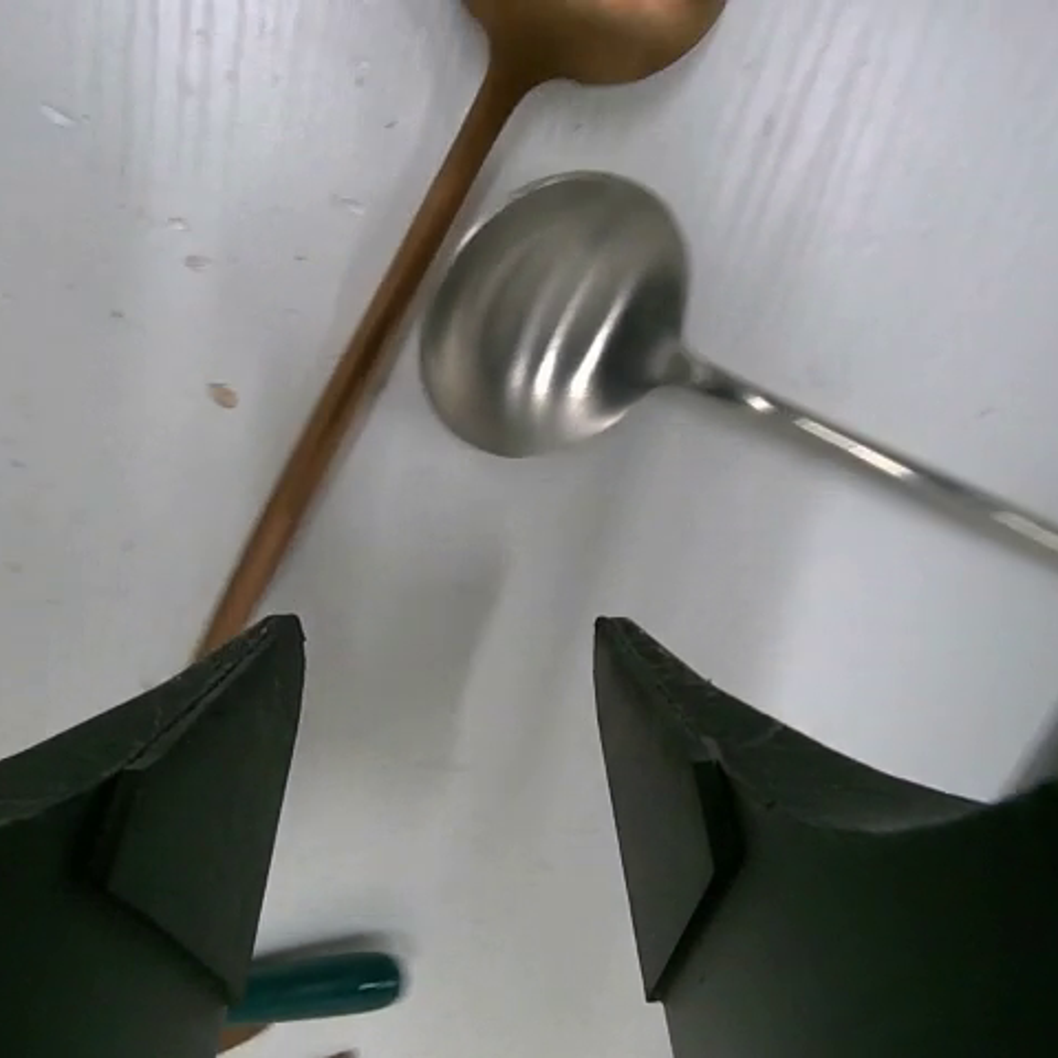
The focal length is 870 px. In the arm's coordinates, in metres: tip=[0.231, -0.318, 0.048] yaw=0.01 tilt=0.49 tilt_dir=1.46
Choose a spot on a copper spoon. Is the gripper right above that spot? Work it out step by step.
Copper spoon: at (360, 378)
Going straight down, the gripper lands at: (437, 558)
Gap right in the picture ≈ -0.014 m
Gap up in the picture ≈ 0.038 m
Picture right, in the arm's axes = (cos(yaw), sin(yaw)) = (cos(0.01), sin(0.01)) = (1.000, 0.010)
Picture up, in the arm's axes = (-sin(yaw), cos(yaw)) = (-0.010, 1.000)
Move = gap right × picture right + gap up × picture up = -0.014 × (1.000, 0.010) + 0.038 × (-0.010, 1.000) = (-0.014, 0.038) m
Goal = tip + move = (0.231, -0.318) + (-0.014, 0.038) = (0.217, -0.280) m
Length of the move = √((-0.014)² + 0.038²) = 0.040 m
Lined up (within 0.02 m)? 0.040 ≥ 0.02, so no
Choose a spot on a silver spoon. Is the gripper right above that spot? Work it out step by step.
Silver spoon: at (558, 309)
Going straight down, the gripper lands at: (437, 558)
Gap right in the picture ≈ 0.023 m
Gap up in the picture ≈ 0.051 m
Picture right, in the arm's axes = (cos(yaw), sin(yaw)) = (cos(0.01), sin(0.01)) = (1.000, 0.010)
Picture up, in the arm's axes = (-sin(yaw), cos(yaw)) = (-0.010, 1.000)
Move = gap right × picture right + gap up × picture up = 0.023 × (1.000, 0.010) + 0.051 × (-0.010, 1.000) = (0.022, 0.051) m
Goal = tip + move = (0.231, -0.318) + (0.022, 0.051) = (0.253, -0.267) m
Length of the move = √(0.022² + 0.051²) = 0.056 m
Lined up (within 0.02 m)? 0.056 ≥ 0.02, so no
